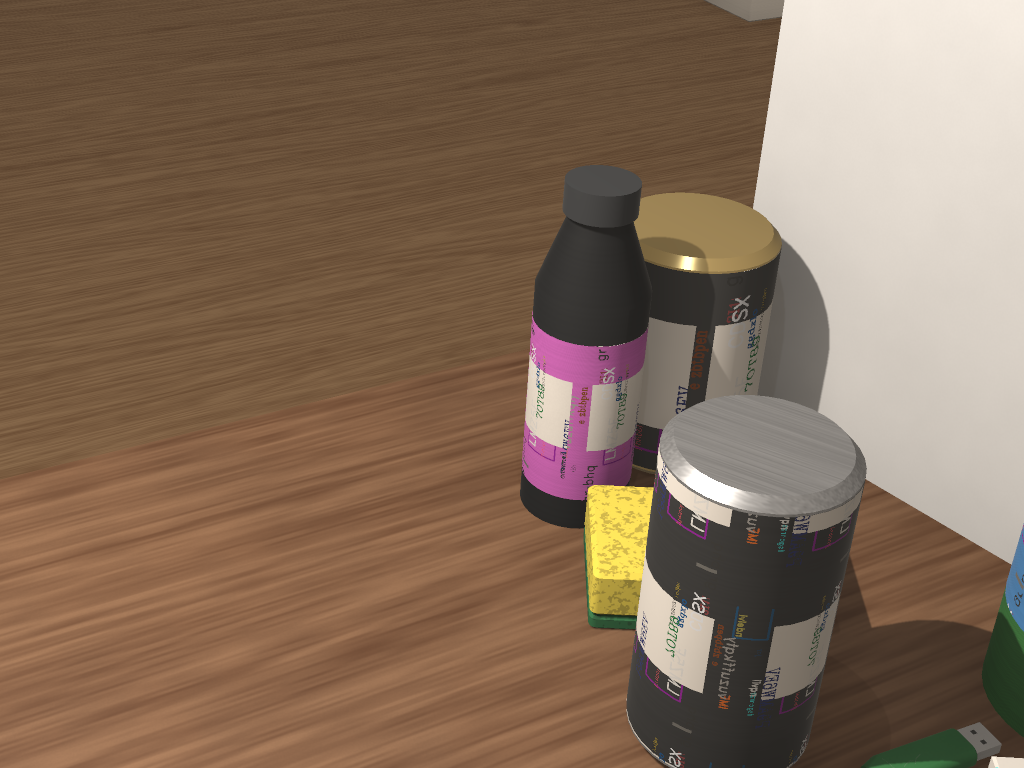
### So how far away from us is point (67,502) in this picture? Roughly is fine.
0.63 meters

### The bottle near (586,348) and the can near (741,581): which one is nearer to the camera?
The can

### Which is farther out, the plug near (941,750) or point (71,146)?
Point (71,146)

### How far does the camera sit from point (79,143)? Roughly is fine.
2.69 meters

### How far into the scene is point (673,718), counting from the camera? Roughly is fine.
0.50 meters

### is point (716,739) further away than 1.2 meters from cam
Nope

